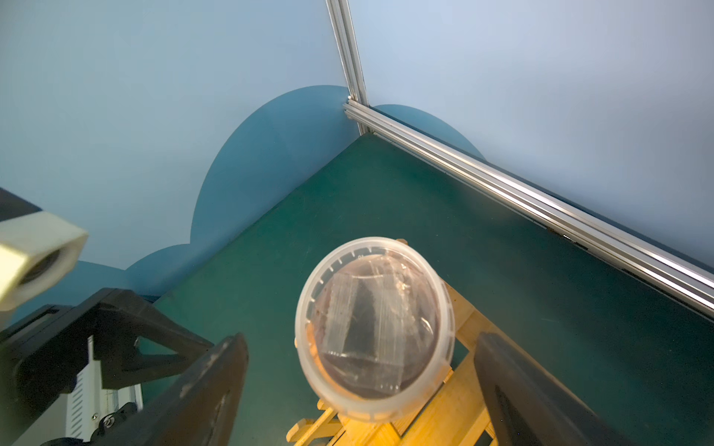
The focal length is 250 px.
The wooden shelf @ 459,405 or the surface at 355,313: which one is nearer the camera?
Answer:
The surface at 355,313.
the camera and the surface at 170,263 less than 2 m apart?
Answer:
Yes.
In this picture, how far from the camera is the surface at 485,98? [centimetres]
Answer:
41.6 cm.
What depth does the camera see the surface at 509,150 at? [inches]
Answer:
17.3 in.
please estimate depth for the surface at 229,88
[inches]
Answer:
19.9 in.
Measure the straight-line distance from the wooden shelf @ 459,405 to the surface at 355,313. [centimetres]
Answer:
8.4 cm.
